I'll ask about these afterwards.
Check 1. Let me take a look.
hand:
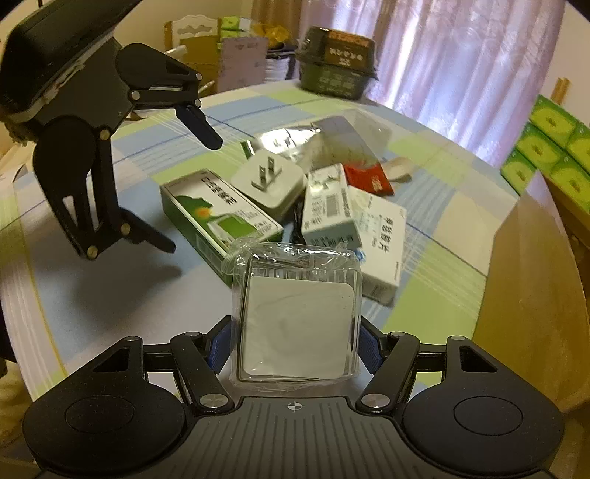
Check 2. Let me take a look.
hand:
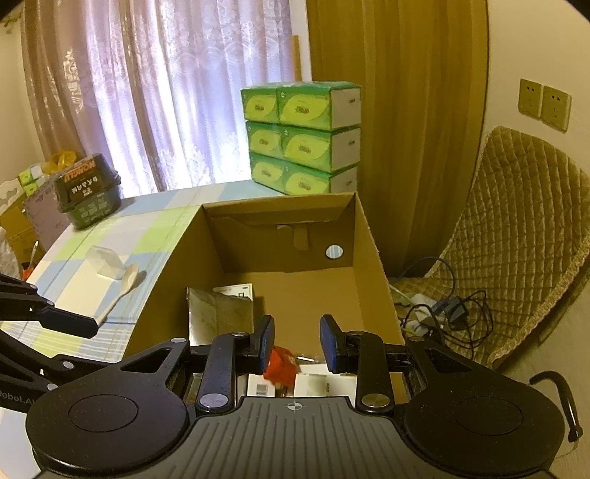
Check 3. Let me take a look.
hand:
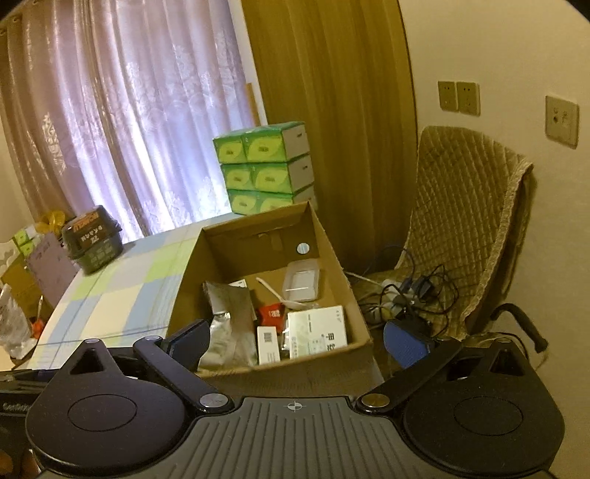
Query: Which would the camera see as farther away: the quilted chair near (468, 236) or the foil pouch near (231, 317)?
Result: the quilted chair
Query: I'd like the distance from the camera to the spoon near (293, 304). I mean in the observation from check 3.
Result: roughly 44.1 centimeters
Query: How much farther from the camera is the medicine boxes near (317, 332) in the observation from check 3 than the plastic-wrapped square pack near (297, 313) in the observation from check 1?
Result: 20.3 centimeters
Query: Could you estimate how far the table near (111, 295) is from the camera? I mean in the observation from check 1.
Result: roughly 18.5 centimeters
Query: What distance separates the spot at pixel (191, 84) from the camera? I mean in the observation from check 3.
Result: roughly 123.4 centimeters
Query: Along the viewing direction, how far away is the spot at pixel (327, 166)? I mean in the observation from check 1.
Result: roughly 30.1 centimeters
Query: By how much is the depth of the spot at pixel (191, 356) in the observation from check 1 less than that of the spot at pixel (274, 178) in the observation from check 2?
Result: 52.6 centimeters
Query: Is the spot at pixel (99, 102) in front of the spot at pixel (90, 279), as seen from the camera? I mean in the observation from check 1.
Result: yes
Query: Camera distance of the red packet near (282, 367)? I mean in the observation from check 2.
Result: roughly 24.2 centimeters
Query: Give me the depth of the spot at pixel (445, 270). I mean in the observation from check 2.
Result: roughly 74.8 centimeters
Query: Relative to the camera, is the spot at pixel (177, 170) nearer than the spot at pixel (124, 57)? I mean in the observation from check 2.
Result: no
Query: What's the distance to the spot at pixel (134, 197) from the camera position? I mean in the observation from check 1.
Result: roughly 25.9 centimeters
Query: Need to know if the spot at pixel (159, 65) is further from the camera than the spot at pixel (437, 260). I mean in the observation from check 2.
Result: yes
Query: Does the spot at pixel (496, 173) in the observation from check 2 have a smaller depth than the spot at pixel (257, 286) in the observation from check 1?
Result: no
